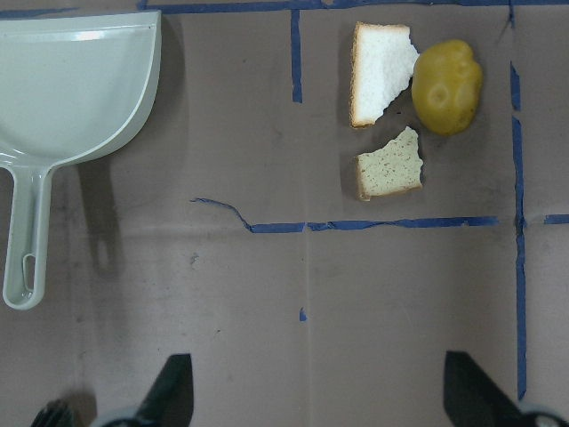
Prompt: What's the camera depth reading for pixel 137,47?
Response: 17.3 inches.

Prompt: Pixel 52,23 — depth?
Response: 17.2 inches.

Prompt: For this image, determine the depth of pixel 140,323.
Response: 17.6 inches.

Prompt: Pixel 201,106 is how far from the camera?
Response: 17.5 inches.

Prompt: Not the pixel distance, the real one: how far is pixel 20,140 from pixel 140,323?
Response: 9.2 inches.

